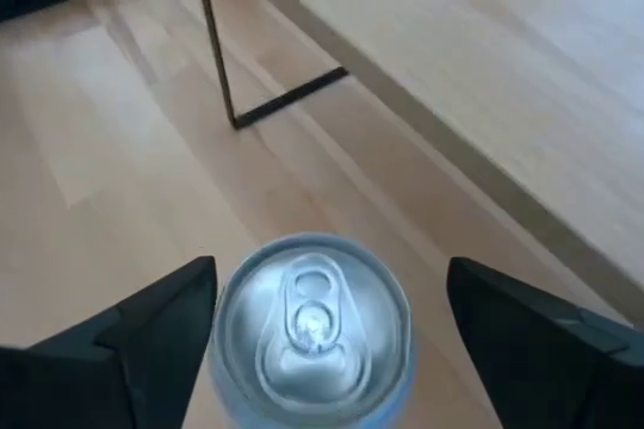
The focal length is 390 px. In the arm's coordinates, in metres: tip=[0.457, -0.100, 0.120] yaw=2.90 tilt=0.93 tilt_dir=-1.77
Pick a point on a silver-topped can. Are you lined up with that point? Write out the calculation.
Silver-topped can: at (311, 322)
Where the gripper would land if it went straight down: (334, 284)
Offset right in the picture ≈ -0.007 m
Offset up in the picture ≈ -0.011 m
Picture right, in the arm's axes = (cos(yaw), sin(yaw)) = (cos(2.90), sin(2.90)) = (-0.971, 0.239)
Picture up, in the arm's axes = (-sin(yaw), cos(yaw)) = (-0.239, -0.971)
Move = offset right × picture right + offset up × picture up = -0.007 × (-0.971, 0.239) + (-0.011) × (-0.239, -0.971) = (0.009, 0.009) m
Target = tip + move = (0.457, -0.100) + (0.009, 0.009) = (0.466, -0.091) m
Length of the move = √(0.009² + 0.009²) = 0.013 m
Lined up (within 0.02 m)? 0.013 < 0.02, so yes
